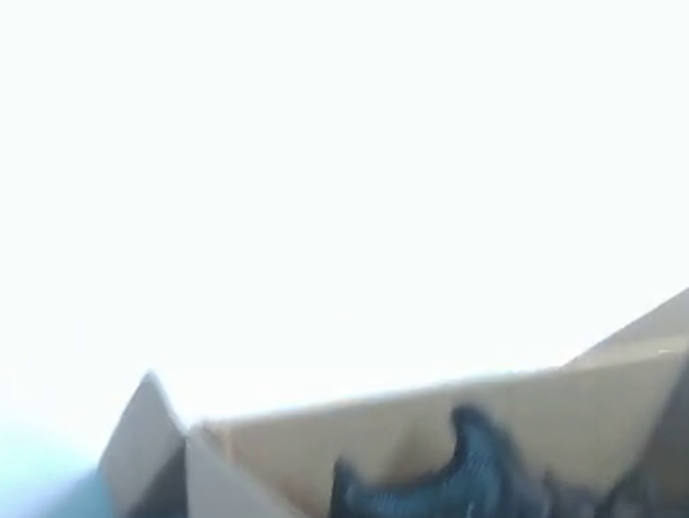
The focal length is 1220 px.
1. From pixel column 459, row 27, how far is pixel column 21, row 387? (Unit: centimetres) Roughly is fine.
~35 centimeters
2. How far would I have to move to get from pixel column 401, row 290 to pixel column 467, row 37 in a straight line? (Unit: centimetres) Roughly is fine.
~17 centimeters
3. Quick one: depth of pixel column 61, row 363? (Unit: centimetres) Roughly is fine.
~73 centimeters
